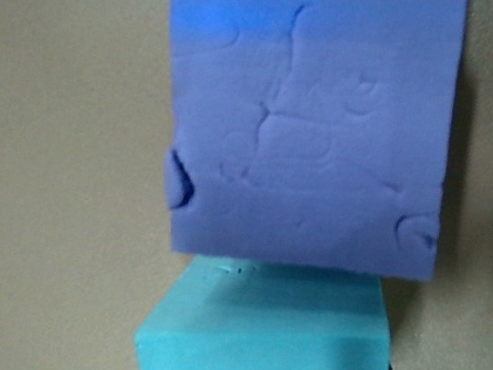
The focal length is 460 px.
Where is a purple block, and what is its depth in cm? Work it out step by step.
Position in the image: (314, 82)
Edge pixels: (174, 112), (449, 127)
Apparent size = sqrt((449 - 174)**2 + (127 - 112)**2) = 275 px
Physical size ~ 5.7 cm
Distance from the camera = focal length * physical size / apparent size = 460 * 5.7 / 275 = 9.5 cm
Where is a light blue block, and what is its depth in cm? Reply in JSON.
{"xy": [265, 357], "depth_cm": 10.3}
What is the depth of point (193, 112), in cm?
9.5
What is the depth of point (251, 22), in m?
0.09
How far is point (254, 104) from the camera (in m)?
0.09
